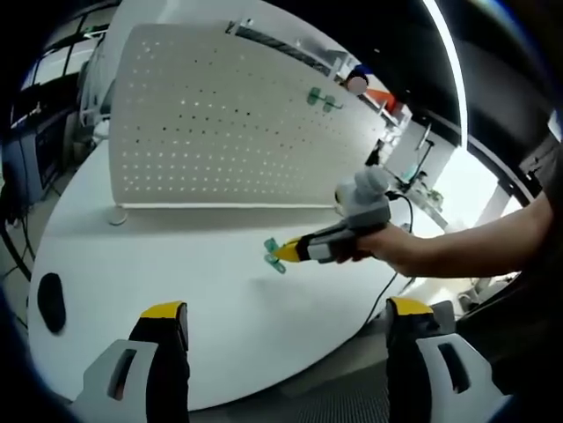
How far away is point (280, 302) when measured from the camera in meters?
0.300

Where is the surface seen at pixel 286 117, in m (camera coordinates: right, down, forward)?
(0.004, -0.209, 0.364)

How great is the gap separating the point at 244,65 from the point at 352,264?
0.513 meters

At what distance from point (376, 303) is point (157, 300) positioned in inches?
17.33

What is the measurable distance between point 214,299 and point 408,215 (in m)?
1.308

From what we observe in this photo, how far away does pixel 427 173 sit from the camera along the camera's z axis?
3.868 m

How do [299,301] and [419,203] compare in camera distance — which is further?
[419,203]

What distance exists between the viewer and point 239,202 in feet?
1.524

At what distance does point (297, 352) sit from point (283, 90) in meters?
0.470

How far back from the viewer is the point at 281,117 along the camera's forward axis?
36.0 cm

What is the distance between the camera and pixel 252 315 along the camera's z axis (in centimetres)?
26.2

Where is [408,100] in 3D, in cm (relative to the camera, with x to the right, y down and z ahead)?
(302.2, -280.1, 315.6)

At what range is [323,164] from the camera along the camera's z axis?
51.4 centimetres

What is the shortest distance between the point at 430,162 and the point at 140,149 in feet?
18.665

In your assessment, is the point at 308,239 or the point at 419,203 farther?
the point at 419,203

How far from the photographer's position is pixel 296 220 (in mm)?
521

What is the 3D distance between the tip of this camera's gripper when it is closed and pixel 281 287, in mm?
220

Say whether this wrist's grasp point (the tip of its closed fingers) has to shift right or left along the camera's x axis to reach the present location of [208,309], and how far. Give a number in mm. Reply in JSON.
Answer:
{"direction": "left", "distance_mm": 113}

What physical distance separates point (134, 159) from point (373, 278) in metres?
0.620

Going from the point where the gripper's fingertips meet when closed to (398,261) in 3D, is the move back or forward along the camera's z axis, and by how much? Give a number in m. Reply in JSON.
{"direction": "forward", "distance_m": 0.080}

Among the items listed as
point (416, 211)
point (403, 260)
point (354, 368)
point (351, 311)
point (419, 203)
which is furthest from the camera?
point (419, 203)

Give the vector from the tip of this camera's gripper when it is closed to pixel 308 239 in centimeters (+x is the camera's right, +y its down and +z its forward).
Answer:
(3.9, -1.4, 16.0)

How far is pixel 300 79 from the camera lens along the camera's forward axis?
0.312 m

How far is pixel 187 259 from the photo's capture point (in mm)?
294

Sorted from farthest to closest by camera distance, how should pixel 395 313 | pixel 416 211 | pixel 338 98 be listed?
pixel 416 211
pixel 338 98
pixel 395 313

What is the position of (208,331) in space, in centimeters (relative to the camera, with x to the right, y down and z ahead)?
(-10.8, 16.5, 21.2)

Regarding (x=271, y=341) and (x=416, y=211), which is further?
(x=416, y=211)
